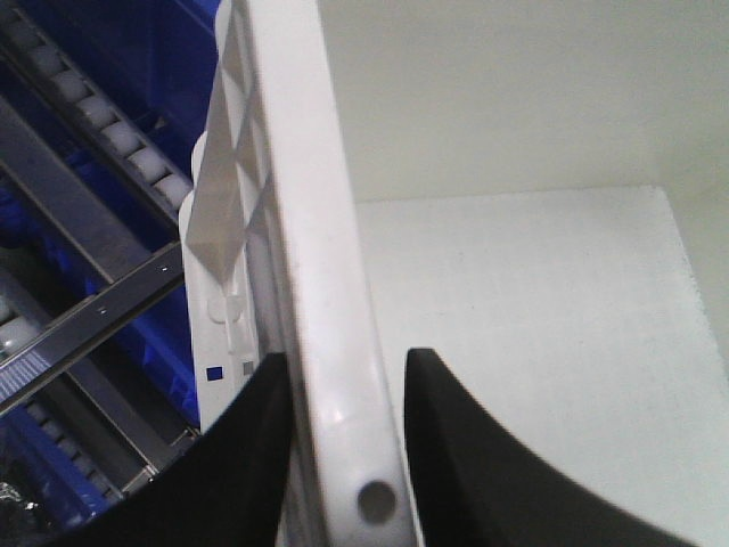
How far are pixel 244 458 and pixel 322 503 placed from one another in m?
0.021

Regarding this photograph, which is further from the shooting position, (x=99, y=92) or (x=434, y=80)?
(x=99, y=92)

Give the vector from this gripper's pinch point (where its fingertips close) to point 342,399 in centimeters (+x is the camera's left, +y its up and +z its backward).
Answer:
(0.2, 0.4, 2.3)

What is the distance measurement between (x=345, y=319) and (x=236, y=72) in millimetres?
90

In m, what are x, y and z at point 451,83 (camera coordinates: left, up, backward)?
(-0.045, 0.075, -0.255)

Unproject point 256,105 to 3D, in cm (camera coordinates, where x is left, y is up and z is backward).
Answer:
(2.0, 3.1, -12.2)

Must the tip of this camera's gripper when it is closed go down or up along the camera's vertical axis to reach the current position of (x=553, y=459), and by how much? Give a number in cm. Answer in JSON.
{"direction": "down", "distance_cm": 10.0}

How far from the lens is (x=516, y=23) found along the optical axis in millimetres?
222

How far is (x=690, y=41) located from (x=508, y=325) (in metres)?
0.188

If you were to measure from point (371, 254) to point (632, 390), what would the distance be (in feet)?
0.669

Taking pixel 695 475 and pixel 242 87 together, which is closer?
pixel 242 87

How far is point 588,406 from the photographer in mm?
369

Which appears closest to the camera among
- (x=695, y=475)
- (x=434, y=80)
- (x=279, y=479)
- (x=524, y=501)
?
(x=524, y=501)

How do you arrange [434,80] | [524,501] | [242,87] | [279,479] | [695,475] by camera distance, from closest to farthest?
[524,501], [279,479], [242,87], [434,80], [695,475]

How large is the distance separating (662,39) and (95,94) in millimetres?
470

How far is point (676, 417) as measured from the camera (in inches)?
15.33

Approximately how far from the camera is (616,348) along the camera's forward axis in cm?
39.0

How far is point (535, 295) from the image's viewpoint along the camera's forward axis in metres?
0.381

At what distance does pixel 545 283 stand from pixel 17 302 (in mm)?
394

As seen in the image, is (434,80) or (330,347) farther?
(434,80)

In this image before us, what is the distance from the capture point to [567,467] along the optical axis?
0.350 metres

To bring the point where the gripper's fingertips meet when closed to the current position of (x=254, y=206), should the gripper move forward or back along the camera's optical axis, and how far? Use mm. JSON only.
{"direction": "forward", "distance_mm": 29}

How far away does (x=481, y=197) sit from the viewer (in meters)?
0.389

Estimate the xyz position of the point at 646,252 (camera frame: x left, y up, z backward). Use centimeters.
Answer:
(-22.1, -0.3, -42.5)

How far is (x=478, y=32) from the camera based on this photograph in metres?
0.224

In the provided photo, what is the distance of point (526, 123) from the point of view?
0.309 m

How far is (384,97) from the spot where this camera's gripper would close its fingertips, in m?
0.167
